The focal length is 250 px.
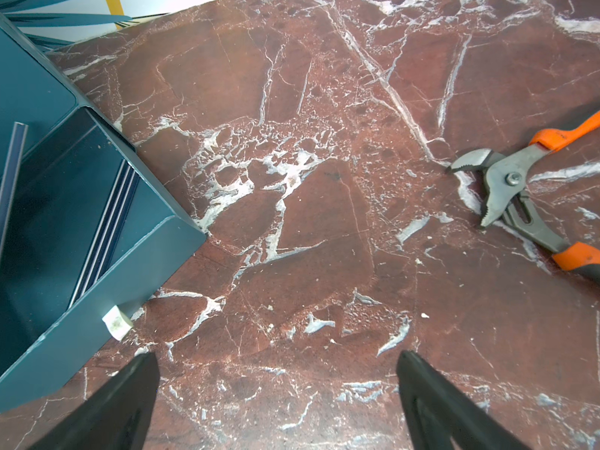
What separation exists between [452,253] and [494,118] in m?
0.133

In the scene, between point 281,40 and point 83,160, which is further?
point 281,40

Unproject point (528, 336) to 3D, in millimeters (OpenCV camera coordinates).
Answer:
(167, 77, 207)

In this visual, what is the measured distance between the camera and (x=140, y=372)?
0.080 metres

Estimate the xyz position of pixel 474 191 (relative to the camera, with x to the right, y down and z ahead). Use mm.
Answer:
(152, -28, 239)

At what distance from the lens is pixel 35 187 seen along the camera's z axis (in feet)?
0.844

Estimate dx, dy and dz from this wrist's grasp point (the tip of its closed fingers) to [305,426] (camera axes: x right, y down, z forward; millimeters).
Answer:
(12, 93, 100)

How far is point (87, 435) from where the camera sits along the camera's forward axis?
2.26 inches

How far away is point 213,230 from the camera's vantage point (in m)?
0.241

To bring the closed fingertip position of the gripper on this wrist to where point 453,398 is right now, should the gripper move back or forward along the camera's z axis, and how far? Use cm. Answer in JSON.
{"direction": "back", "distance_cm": 2.1}

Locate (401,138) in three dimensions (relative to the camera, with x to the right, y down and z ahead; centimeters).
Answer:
(9.8, -7.9, 25.7)

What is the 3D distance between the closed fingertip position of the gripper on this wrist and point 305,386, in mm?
128

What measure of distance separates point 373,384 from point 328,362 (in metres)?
0.036

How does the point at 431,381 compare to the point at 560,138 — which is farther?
the point at 560,138

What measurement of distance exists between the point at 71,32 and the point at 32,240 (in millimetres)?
305

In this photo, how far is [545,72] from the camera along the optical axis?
0.267 meters

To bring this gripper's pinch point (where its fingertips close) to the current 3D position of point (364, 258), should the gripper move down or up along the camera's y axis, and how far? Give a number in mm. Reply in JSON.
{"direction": "up", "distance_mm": 22}

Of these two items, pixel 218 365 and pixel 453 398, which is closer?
pixel 453 398

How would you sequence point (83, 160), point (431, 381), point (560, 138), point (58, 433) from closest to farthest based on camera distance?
1. point (58, 433)
2. point (431, 381)
3. point (560, 138)
4. point (83, 160)

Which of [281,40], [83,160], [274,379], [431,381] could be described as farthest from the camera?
[281,40]

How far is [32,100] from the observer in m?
0.168

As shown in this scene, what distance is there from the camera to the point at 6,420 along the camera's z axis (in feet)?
0.665

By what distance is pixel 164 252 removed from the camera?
0.641ft

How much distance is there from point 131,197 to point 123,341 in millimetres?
131

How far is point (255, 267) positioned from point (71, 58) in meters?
0.388

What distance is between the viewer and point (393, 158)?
251 millimetres

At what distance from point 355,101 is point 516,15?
0.190 metres
